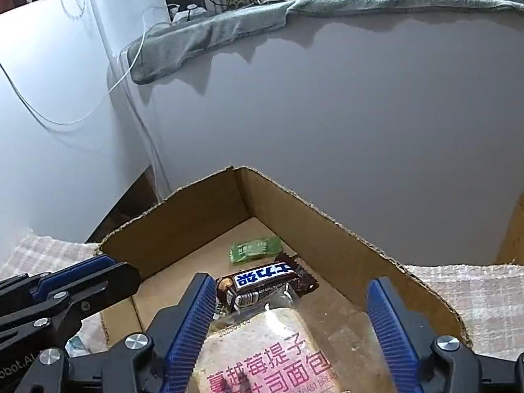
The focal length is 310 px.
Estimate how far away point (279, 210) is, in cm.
27.1
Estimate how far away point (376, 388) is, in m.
0.17
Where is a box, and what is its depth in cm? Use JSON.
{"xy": [187, 236], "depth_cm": 29.5}
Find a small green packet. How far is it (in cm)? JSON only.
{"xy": [260, 248], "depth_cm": 27.8}
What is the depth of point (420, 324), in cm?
8.3
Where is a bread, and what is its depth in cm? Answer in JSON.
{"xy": [263, 366], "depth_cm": 15.6}
